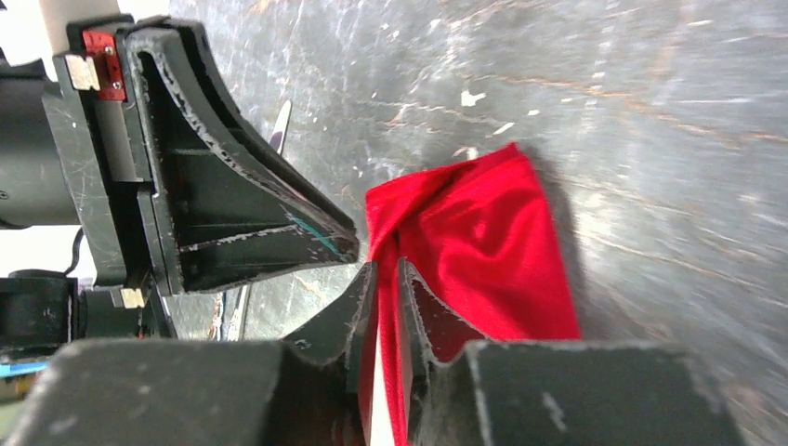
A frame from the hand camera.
the cloth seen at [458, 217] lateral side relative to the gripper	right
forward reach from the gripper tips to the cloth	1.9 cm
